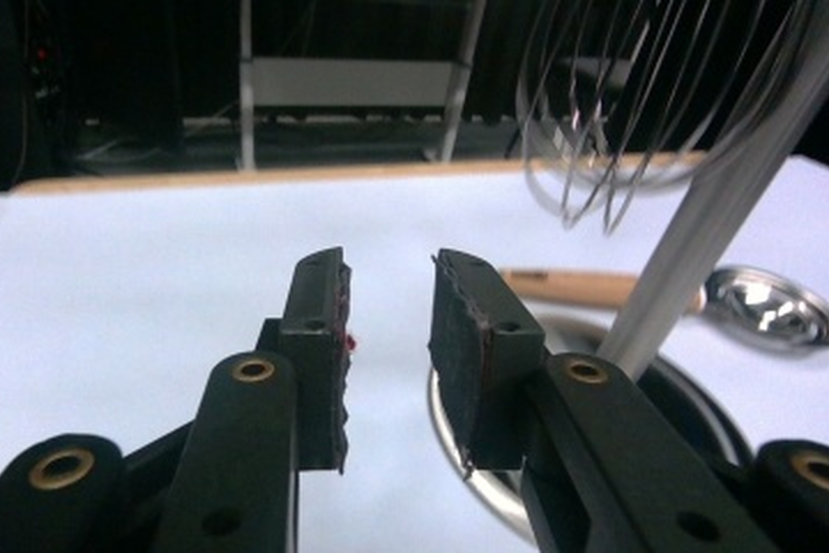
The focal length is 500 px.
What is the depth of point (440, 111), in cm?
200.8
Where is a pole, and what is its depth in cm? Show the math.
Location: (708, 217)
Edge pixels: (706, 173), (754, 205)
Size in pixels = sqrt((754 - 706)^2 + (205 - 173)^2) = 58 px
Real size: about 1.8 cm
Distance from the camera = focal length * real size / size in pixels = 500 * 1.8 / 58 = 15.5 cm
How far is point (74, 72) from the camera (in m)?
1.77
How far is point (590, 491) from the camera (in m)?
0.06
